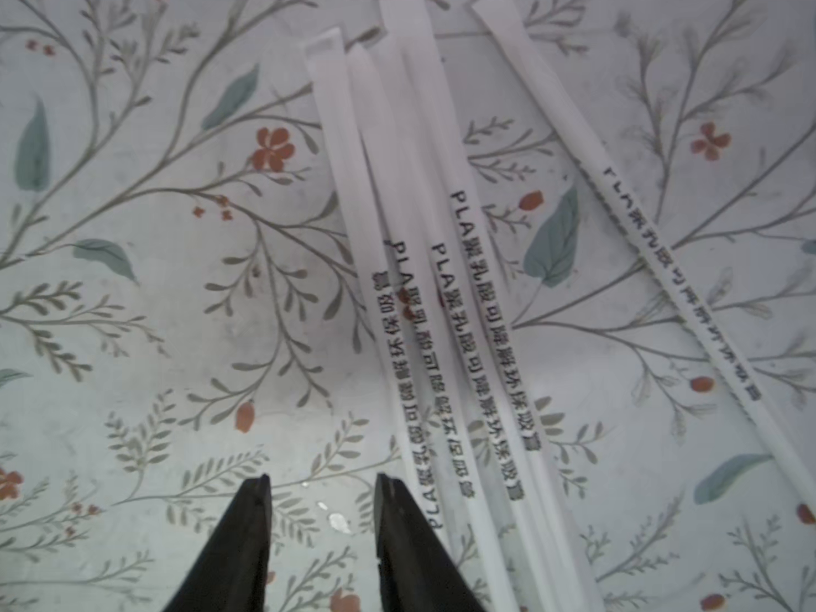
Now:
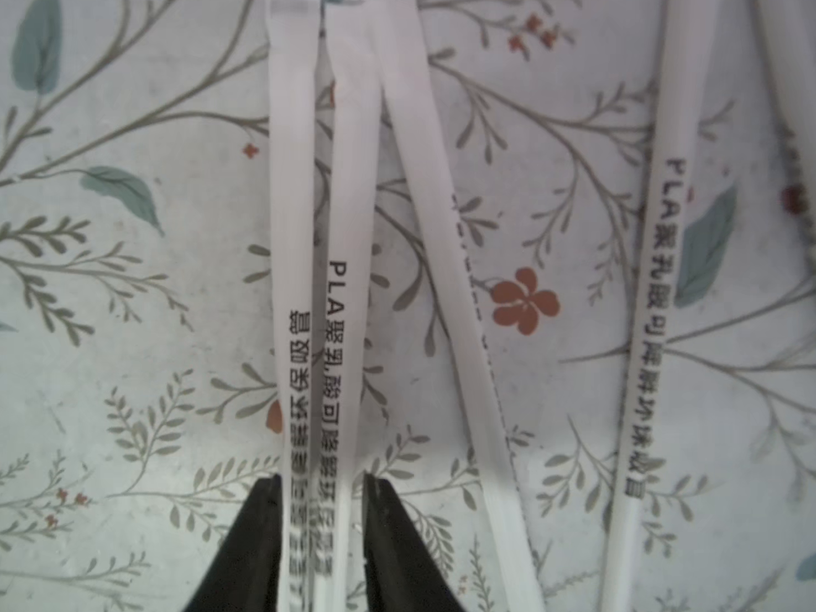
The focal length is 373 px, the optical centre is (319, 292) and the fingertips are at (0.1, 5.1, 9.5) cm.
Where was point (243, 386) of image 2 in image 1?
[213, 397]
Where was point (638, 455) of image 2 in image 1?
[522, 416]
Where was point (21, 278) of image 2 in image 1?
[32, 334]
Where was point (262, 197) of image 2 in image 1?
[211, 246]
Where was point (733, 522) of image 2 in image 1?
[632, 459]
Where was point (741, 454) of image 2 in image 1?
[625, 400]
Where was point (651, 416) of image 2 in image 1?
[520, 384]
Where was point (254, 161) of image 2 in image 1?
[202, 219]
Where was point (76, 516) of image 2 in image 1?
[90, 525]
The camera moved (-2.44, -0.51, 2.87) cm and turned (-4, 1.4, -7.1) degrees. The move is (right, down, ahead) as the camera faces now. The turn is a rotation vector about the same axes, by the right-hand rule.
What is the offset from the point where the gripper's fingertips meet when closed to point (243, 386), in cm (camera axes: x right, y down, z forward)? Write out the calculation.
Same point in image 1: (213, 397)
Lens distortion: small
Corrected for the turn = (213, 397) rotated by (4, -1.4, 7.1) degrees = (194, 356)
Disparity in x = 194 - 243 = -49 px
Pixels from centre = 194 - 319 = -125 px
Depth = (focal length · move right - pixels from centre · move ahead) / disparity = (373 · (-2.44) - (-125) · 2.87) / (-49) = (-910.12 - (-358.75)) / (-49) = -551.37 / (-49) = 11.3 cm
Right of the camera = (x - centre x) · depth / focal length = (243 - 319) · 11.3 / 373 = -2.3 cm
Down from the camera = (y - centre y) · depth / focal length = (386 - 292) · 11.3 / 373 = 2.8 cm
Offset = (right, down, depth) - fingertips = (-2.3, 2.8, 11.3) - (0.1, 5.1, 9.5) = (-2.4, -2.3, 1.8) cm
Would the fingertips close on that exact spot? no
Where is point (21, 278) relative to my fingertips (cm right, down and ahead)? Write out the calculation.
Same point in image 1: (32, 334)
Lens distortion: small
Corrected for the turn = (32, 334) rotated by (4, -1.4, 7.1) degrees = (16, 272)
Disparity in y = 272 - 278 = -6 px, too small to triangulate
Depth by eye ≈ 11.5 cm
Right of the camera = (x - centre x) · depth / focal length = (21 - 319) · 11.5 / 373 = -9.2 cm
Down from the camera = (y - centre y) · depth / focal length = (278 - 292) · 11.5 / 373 = -0.4 cm
Offset = (right, down, depth) - fingertips = (-9.2, -0.4, 11.5) - (0.1, 5.1, 9.5) = (-9.3, -5.5, 2.0) cm
Would the fingertips close on that exact spot? no
